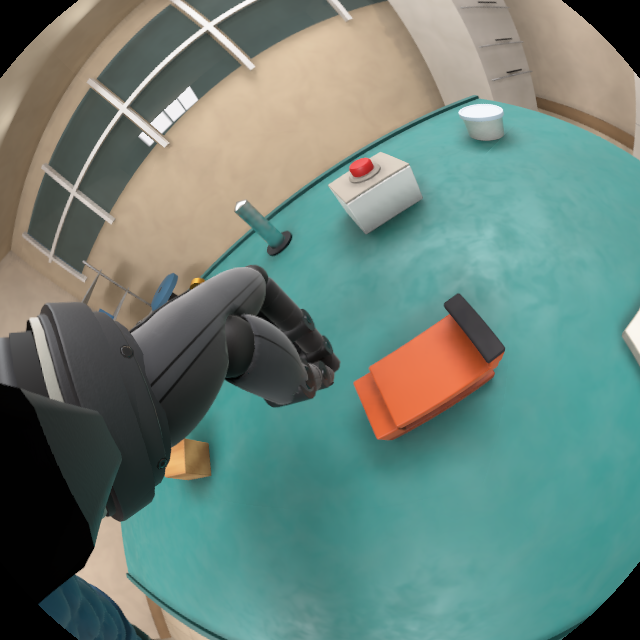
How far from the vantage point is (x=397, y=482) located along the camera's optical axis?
0.567ft

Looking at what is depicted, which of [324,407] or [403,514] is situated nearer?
[403,514]

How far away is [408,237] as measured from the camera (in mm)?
296

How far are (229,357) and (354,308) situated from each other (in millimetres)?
227

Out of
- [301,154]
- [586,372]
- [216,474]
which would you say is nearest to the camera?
[586,372]

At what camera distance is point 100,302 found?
2436 millimetres

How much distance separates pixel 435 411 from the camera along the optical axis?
0.581 feet

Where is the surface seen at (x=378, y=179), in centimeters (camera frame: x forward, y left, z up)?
(28.4, -8.0, 19.1)

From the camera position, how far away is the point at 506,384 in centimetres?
15.9

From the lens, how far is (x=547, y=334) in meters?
0.15

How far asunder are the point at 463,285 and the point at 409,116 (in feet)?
9.13

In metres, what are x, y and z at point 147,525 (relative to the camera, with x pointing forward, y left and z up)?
(0.319, 0.414, -0.493)

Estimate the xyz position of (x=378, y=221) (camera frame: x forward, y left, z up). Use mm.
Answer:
(330, -87, 146)

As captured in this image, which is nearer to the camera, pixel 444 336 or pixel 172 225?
pixel 444 336

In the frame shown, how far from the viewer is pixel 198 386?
0.200 ft

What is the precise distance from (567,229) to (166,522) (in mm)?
803

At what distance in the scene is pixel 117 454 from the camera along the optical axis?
0.03 meters

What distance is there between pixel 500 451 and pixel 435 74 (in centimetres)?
284.2

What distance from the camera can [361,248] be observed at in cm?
33.7

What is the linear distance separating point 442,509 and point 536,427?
10.3cm

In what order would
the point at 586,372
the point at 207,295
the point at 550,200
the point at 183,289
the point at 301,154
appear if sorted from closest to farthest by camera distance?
the point at 207,295 < the point at 586,372 < the point at 550,200 < the point at 301,154 < the point at 183,289

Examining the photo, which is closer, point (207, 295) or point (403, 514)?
point (207, 295)

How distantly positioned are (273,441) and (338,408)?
0.10m
